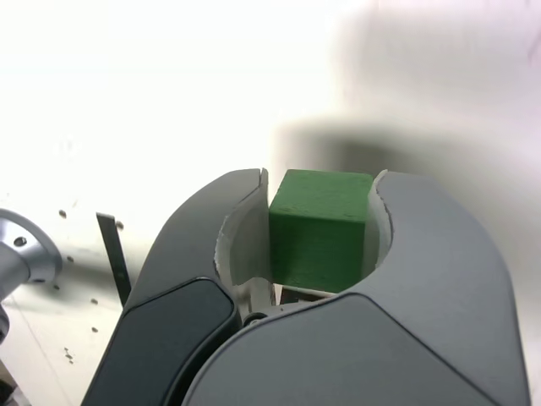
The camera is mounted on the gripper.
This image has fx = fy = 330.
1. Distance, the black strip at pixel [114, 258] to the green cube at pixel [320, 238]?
30.3 cm
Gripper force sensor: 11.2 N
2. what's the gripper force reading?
11.2 N
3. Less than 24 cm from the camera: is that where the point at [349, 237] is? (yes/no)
yes
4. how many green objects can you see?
There is one green object.
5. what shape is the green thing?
A cube-like block
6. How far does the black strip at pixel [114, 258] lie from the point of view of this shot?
35.5 cm
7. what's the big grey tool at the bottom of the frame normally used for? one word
Gripping
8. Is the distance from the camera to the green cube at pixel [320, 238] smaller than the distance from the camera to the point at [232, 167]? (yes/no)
yes
